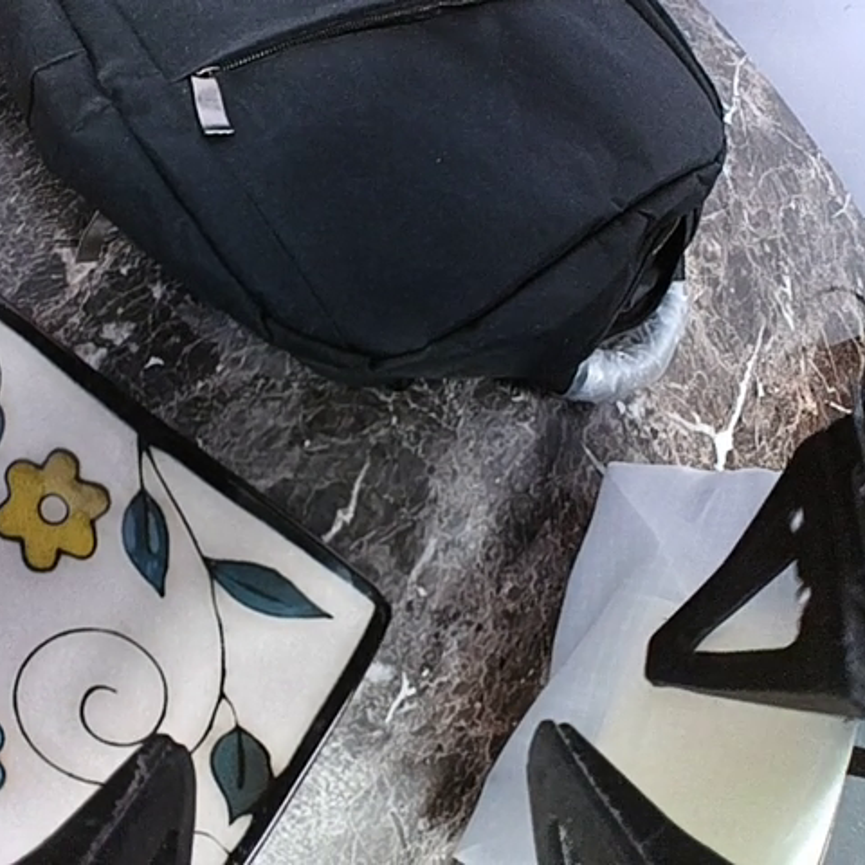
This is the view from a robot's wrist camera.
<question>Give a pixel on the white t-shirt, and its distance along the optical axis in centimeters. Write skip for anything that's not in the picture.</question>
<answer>skip</answer>
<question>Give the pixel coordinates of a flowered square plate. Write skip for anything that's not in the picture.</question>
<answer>x=4, y=595</answer>
